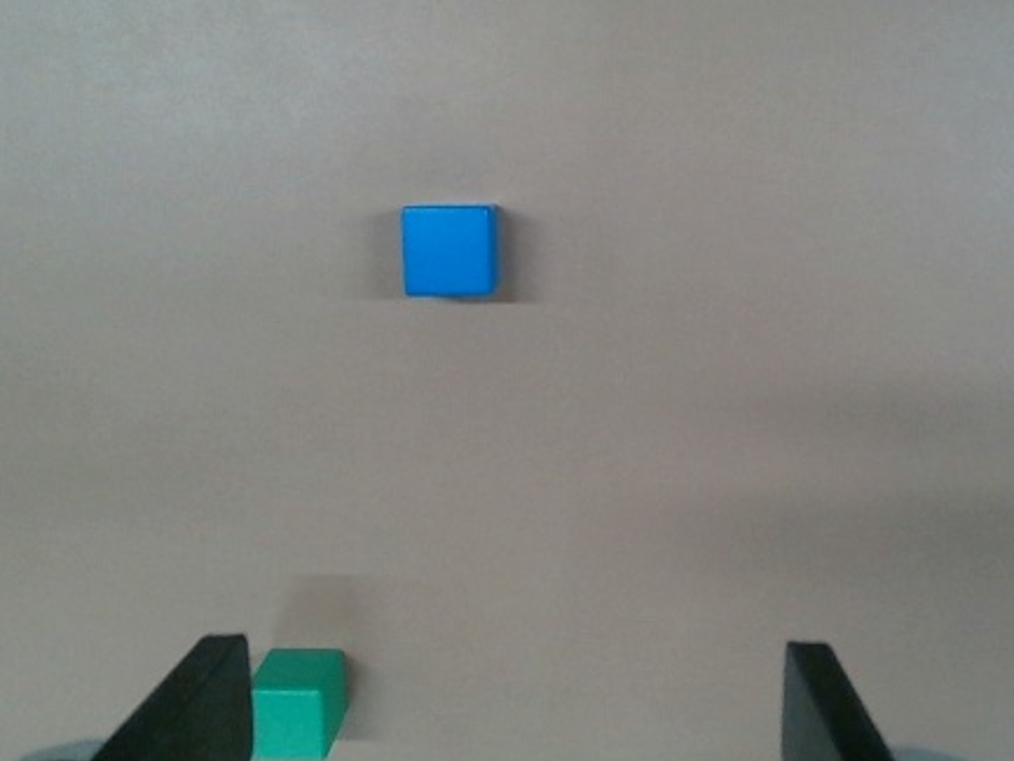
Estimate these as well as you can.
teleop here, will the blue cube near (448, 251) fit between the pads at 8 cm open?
yep
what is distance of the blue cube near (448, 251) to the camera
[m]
~0.506 m
